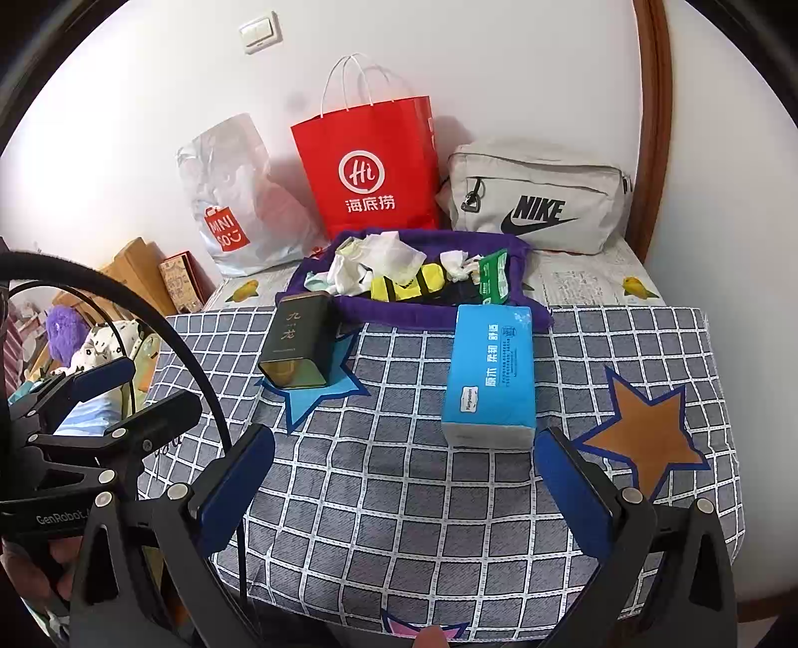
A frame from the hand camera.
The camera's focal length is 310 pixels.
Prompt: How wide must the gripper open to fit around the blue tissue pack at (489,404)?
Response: 8.4 centimetres

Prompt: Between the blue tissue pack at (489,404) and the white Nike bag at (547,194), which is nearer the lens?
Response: the blue tissue pack

